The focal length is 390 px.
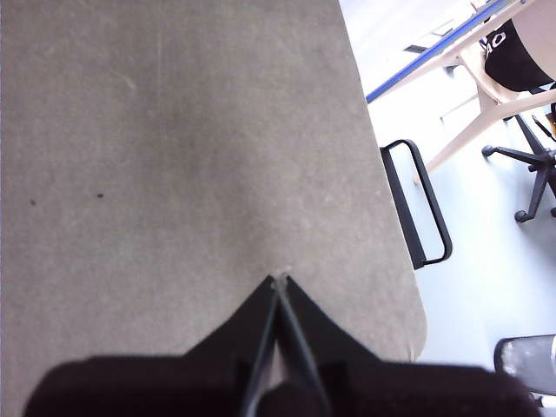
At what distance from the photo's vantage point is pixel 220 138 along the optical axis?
0.441 metres

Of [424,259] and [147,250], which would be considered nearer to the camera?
[147,250]

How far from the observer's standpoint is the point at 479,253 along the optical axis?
6.546 feet

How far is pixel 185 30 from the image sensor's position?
45.3cm

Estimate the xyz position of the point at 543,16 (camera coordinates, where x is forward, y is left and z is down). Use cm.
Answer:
(121.0, -80.2, -59.2)

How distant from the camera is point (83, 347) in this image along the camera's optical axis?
0.323 m

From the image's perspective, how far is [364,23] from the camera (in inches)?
44.36

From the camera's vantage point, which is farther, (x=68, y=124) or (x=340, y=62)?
(x=340, y=62)

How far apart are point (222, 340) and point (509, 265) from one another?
2379 millimetres

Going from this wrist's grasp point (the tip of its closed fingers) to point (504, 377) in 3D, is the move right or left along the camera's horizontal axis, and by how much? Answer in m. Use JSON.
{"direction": "right", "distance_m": 0.033}

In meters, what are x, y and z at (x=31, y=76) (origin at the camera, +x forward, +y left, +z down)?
(0.356, 0.229, -0.118)

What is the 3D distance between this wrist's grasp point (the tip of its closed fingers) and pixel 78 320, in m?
0.267

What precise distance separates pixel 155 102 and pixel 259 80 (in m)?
0.139

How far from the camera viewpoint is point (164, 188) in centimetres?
39.3

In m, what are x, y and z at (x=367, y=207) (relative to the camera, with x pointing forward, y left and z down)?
(0.531, -0.112, 0.000)

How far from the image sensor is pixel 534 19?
4.059 feet

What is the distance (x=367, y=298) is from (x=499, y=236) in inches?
77.11

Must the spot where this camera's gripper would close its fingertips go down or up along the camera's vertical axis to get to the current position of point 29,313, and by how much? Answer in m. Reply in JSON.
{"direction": "down", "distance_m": 0.058}

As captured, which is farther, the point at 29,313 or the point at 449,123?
the point at 449,123

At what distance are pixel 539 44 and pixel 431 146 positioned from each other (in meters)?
0.827

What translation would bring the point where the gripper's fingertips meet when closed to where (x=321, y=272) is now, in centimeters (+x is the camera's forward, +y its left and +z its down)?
(33.0, -4.3, 5.1)

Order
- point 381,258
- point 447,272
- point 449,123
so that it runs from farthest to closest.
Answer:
point 449,123, point 447,272, point 381,258

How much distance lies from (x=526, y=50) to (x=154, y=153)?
1.421 meters

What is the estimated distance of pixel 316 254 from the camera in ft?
1.532

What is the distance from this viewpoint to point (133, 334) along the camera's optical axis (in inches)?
13.59

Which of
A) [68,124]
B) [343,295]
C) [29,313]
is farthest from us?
[343,295]

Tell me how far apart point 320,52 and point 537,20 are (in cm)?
106.8
